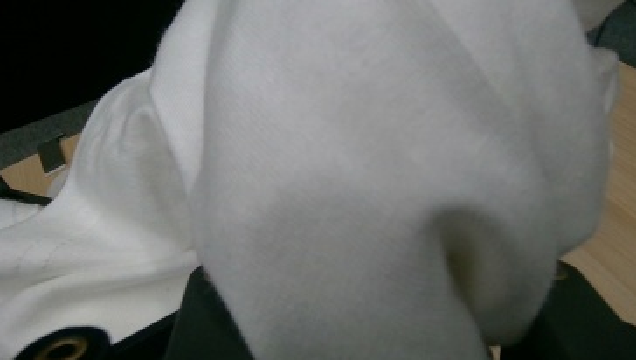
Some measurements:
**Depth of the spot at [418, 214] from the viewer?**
0.055m from the camera.

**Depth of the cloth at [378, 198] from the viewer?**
0.056m from the camera.

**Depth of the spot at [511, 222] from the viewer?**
0.056m from the camera.

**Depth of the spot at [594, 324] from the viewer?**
0.061m from the camera.

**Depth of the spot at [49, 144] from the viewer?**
0.408m from the camera.

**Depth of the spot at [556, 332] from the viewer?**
0.059m from the camera.

